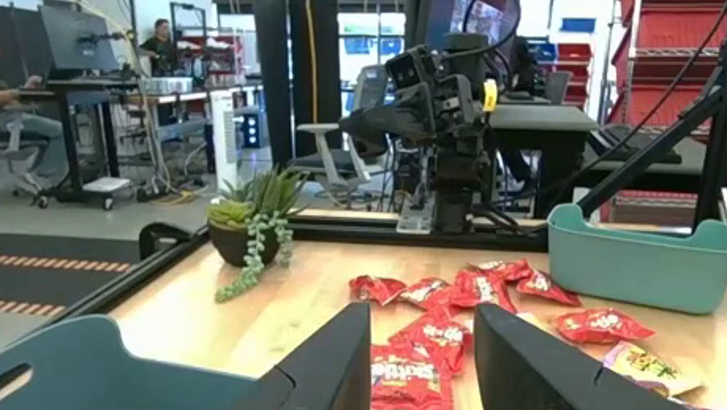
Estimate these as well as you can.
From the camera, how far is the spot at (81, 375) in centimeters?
The camera is 36.3 cm from the spot at (81, 375).
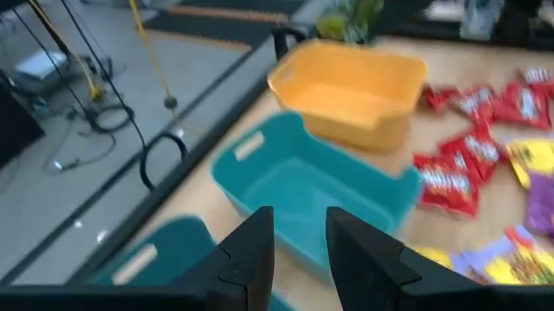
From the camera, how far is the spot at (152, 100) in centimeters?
The camera is 224.0 cm from the spot at (152, 100).
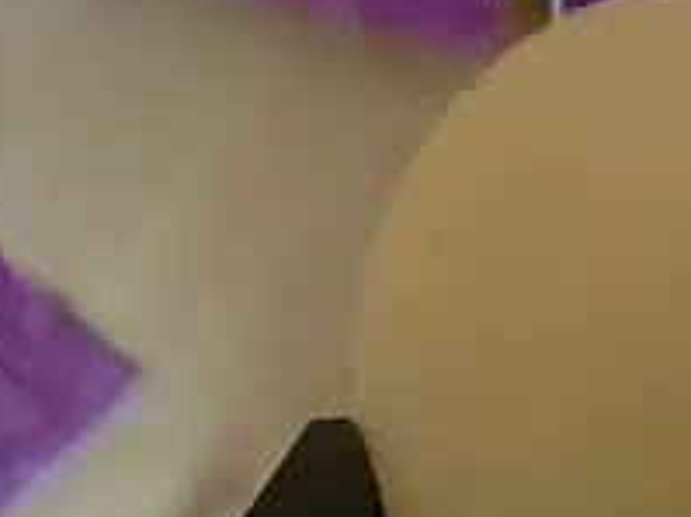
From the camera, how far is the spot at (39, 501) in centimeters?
The camera is 19.1 cm from the spot at (39, 501).
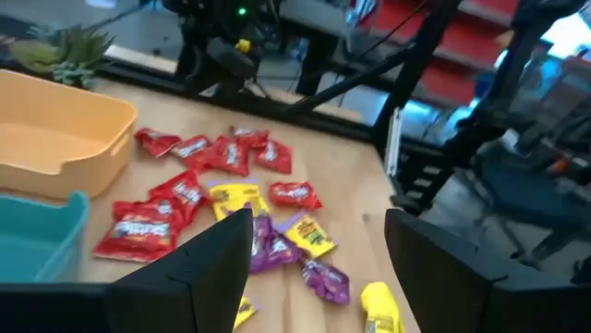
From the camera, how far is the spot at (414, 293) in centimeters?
The camera is 8.7 cm from the spot at (414, 293).
